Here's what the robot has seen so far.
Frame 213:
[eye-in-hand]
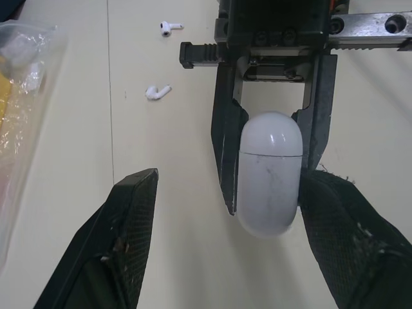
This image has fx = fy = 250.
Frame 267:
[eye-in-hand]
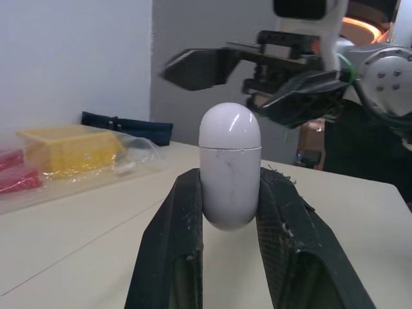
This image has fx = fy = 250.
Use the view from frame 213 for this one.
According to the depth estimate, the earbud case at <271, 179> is 3 inches from the camera.
